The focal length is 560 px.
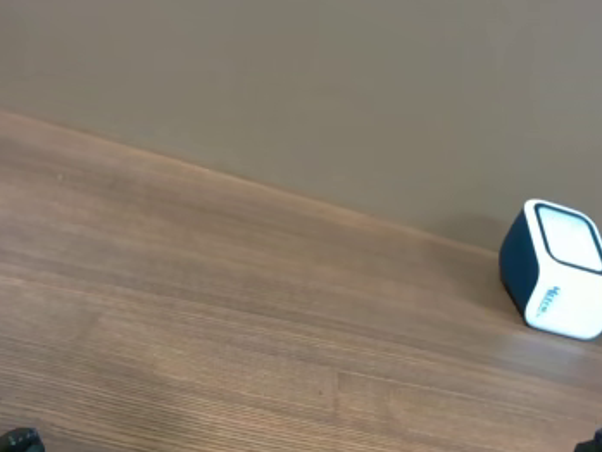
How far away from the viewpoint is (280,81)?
1.907 feet

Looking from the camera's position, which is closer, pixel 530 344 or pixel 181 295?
pixel 181 295

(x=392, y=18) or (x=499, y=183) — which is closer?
(x=392, y=18)

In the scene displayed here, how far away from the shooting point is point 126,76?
0.580 m

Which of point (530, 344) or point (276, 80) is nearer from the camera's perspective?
point (530, 344)

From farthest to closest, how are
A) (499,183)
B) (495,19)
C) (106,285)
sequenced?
(499,183), (495,19), (106,285)

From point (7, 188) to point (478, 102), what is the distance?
45.3 cm

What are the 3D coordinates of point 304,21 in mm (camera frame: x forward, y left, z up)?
(555, -4, 198)

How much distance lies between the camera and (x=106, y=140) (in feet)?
1.967

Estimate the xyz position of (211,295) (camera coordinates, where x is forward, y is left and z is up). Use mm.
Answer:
(420, 67, -53)

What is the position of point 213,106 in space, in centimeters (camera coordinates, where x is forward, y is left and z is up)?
(59.3, 9.1, 12.4)

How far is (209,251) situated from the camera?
1.552 feet

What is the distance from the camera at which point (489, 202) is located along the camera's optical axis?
2.097 ft

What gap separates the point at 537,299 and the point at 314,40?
0.330 m

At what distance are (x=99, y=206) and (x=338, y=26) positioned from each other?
0.931 ft

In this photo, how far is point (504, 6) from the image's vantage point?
1.792 feet

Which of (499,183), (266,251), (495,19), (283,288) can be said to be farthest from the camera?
(499,183)

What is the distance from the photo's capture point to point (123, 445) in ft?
0.935

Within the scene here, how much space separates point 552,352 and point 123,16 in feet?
1.684

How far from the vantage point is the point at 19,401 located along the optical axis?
29.1 cm

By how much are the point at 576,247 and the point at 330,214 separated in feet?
0.825

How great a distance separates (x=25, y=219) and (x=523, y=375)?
41.6 cm

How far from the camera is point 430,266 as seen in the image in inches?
22.54
